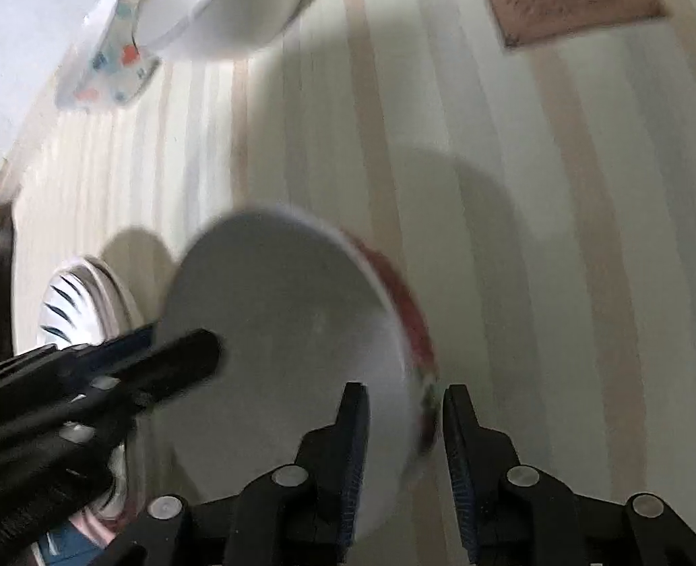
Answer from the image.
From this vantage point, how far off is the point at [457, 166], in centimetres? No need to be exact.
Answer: 14 centimetres
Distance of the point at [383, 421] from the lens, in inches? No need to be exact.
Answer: 5 inches
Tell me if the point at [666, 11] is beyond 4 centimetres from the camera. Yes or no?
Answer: Yes
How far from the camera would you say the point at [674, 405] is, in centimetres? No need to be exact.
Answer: 9 centimetres
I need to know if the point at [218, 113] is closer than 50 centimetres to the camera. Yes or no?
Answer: Yes
